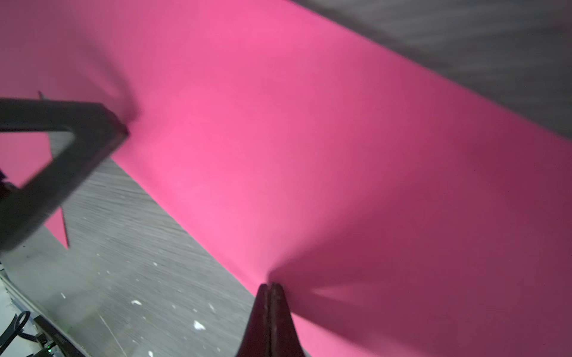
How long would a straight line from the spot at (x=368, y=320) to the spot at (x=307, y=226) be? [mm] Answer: 42 millimeters
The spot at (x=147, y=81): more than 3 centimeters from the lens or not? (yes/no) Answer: Yes
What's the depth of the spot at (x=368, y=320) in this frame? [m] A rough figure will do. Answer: 0.08 meters
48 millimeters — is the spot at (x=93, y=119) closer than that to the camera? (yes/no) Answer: No
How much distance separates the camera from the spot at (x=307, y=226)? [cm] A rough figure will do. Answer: 8 centimeters
